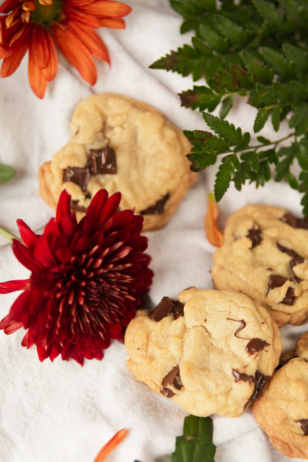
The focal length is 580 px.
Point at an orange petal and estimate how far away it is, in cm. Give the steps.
Pixel: (76, 53)
Opposite edges: (54, 24), (96, 80)
Size in pixels = √((96 − 54)² + (80 − 24)²) = 70 px
Actual size ≈ 3.7 cm
Distance = focal length × actual size ÷ size in pixels = 580 × 3.7 ÷ 70 = 30.7 cm
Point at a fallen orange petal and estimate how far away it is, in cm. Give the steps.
Pixel: (213, 223)
Opposite edges: (209, 192), (216, 246)
Size in pixels = √((216 − 209)² + (246 − 192)²) = 54 px
Actual size ≈ 3.1 cm
Distance = focal length × actual size ÷ size in pixels = 580 × 3.1 ÷ 54 = 33.3 cm
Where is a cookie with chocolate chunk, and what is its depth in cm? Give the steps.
Pixel: (205, 351)
Opposite edges: (124, 344), (280, 354)
Size in pixels = √((280 − 124)² + (354 − 344)²) = 156 px
Actual size ≈ 7.0 cm
Distance = focal length × actual size ÷ size in pixels = 580 × 7.0 ÷ 156 = 26.0 cm
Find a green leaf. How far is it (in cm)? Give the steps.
Pixel: (225, 175)
Opposite edges: (216, 201), (233, 154)
Size in pixels = √((233 − 216)² + (201 − 154)²) = 50 px
Actual size ≈ 2.5 cm
Distance = focal length × actual size ÷ size in pixels = 580 × 2.5 ÷ 50 = 29.0 cm
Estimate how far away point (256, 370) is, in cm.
25.4
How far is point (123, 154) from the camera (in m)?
0.308
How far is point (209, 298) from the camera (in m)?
0.271
